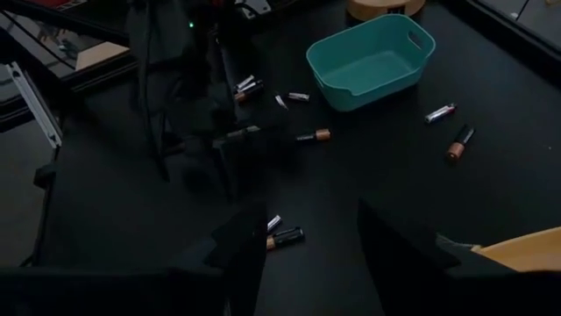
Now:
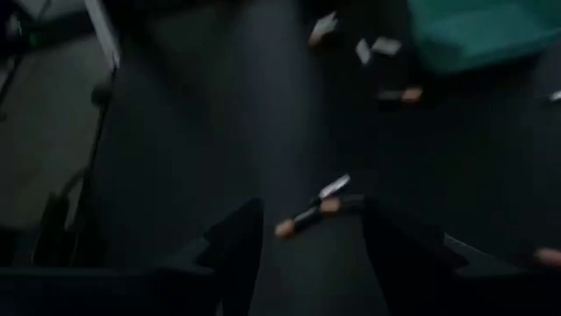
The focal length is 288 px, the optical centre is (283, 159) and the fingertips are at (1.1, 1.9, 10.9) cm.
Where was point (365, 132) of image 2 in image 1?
[290, 170]
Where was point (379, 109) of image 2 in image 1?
[299, 149]
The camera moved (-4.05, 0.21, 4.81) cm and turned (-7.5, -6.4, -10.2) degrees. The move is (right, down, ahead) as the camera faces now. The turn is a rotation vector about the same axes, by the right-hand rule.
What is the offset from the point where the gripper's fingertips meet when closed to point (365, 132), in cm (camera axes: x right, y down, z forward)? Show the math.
Same point in image 1: (290, 170)
Lens distortion: small
Without the rotation = (290, 170) rotated by (7.5, 6.4, 10.2) degrees = (324, 136)
Disparity in x = 324 - 365 = -41 px
Pixels from centre = 324 - 283 = 41 px
Depth = (focal length · move right - pixels from centre · move ahead) / disparity = (288 · (-4.05) - 41 · 4.81) / (-41) = (-1166.4 - 197.21) / (-41) = -1363.61 / (-41) = 33.3 cm
Right of the camera = (x - centre x) · depth / focal length = (365 - 283) · 33.3 / 288 = 9.5 cm
Down from the camera = (y - centre y) · depth / focal length = (132 - 159) · 33.3 / 288 = -3.1 cm
Offset = (right, down, depth) - fingertips = (9.5, -3.1, 33.3) - (1.1, 1.9, 10.9) = (8.4, -5.0, 22.4) cm
Would the fingertips close on that exact spot? no
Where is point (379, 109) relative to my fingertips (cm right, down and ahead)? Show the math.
Same point in image 1: (299, 149)
Lens distortion: small
Without the rotation = (299, 149) rotated by (7.5, 6.4, 10.2) degrees = (337, 117)
Disparity in x = 337 - 379 = -42 px
Pixels from centre = 337 - 283 = 54 px
Depth = (focal length · move right - pixels from centre · move ahead) / disparity = (288 · (-4.05) - 54 · 4.81) / (-42) = (-1166.4 - 259.74) / (-42) = -1426.14 / (-42) = 34.0 cm
Right of the camera ≈ 11.5 cm
Down from the camera ≈ -6.0 cm
Offset = (right, down, depth) - fingertips = (11.5, -6.0, 34.0) - (1.1, 1.9, 10.9) = (10.4, -7.9, 23.1) cm
Would the fingertips close on that exact spot? no
